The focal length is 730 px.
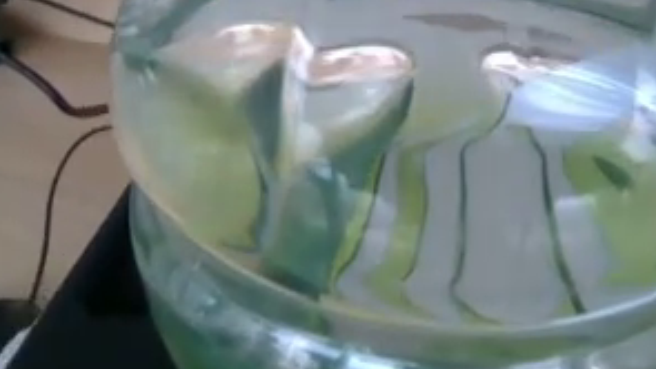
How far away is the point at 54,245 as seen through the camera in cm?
36.8

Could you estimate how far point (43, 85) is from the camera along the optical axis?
19.18 inches

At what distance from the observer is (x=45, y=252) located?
1.190ft

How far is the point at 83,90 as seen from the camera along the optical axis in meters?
0.487
